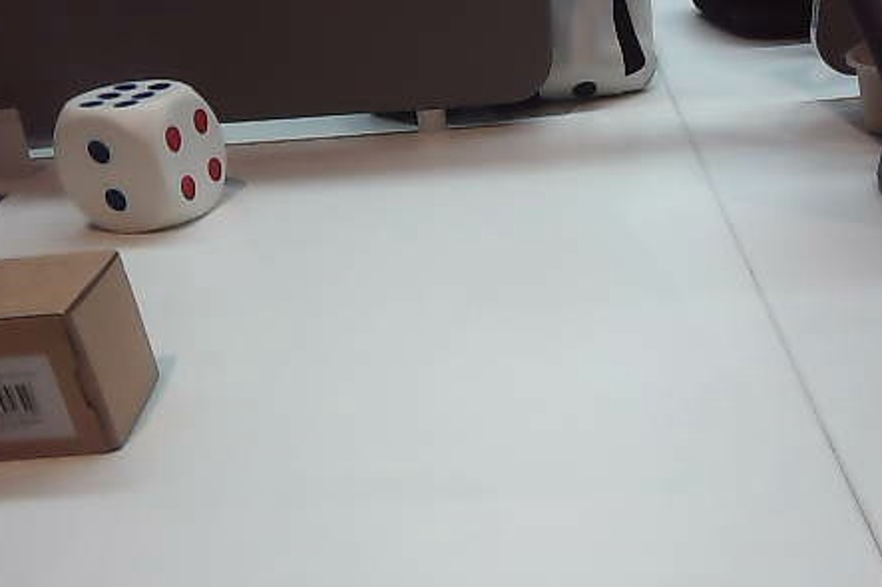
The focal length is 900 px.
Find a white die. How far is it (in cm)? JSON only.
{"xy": [138, 144], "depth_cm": 56.9}
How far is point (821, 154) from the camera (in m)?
0.625
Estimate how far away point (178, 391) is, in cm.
42.7
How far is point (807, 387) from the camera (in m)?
0.387
